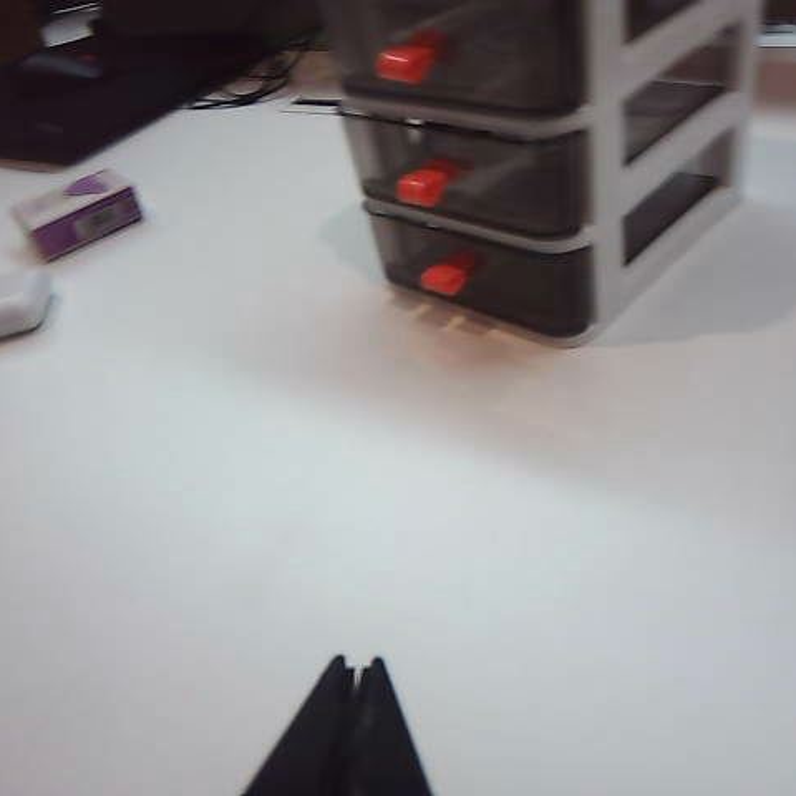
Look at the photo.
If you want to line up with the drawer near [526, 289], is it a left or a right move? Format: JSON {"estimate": "right"}
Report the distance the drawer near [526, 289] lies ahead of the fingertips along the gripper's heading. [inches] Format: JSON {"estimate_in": 9.5}
